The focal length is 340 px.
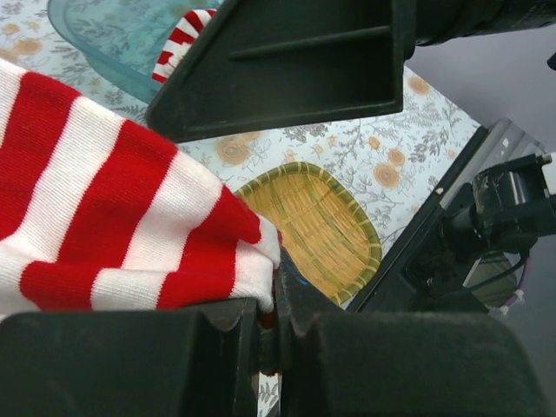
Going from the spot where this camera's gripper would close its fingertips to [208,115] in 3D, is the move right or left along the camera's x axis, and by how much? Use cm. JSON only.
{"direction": "left", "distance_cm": 1.9}

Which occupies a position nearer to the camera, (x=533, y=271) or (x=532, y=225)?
(x=532, y=225)

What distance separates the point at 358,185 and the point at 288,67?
14.86 inches

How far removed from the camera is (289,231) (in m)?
0.404

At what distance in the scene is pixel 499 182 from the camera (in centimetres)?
35.4

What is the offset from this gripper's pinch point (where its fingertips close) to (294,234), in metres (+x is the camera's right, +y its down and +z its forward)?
(0.030, 0.010, 0.256)

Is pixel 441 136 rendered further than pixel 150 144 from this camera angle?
Yes

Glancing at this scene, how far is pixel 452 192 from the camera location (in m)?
0.499

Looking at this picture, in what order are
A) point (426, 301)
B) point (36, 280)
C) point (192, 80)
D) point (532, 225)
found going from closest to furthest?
point (36, 280) → point (192, 80) → point (532, 225) → point (426, 301)

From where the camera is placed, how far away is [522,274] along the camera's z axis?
1.496ft

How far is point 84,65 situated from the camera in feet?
1.472

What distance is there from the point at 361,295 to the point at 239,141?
9.78 inches

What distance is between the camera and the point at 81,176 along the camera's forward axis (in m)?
0.084

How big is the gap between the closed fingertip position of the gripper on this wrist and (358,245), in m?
0.272

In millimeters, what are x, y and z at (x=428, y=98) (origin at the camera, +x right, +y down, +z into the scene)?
(269, -193, 578)

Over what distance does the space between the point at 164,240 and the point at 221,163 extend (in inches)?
13.68

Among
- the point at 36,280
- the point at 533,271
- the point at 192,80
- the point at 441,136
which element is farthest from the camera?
the point at 441,136

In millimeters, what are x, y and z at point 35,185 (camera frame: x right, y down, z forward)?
(-58, -6, 83)

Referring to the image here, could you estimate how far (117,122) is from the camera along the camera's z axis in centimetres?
8.7

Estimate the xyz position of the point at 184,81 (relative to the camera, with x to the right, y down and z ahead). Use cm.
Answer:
(-2.7, -4.0, 10.5)

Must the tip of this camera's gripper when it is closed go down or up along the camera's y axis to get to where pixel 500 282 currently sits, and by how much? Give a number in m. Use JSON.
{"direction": "down", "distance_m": 0.076}

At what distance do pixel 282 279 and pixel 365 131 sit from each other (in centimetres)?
45.5

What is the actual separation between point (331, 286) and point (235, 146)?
21.5 cm

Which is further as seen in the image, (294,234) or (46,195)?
(294,234)

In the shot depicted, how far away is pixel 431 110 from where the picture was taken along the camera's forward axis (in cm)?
56.6

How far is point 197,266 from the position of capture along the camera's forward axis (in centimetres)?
9.3
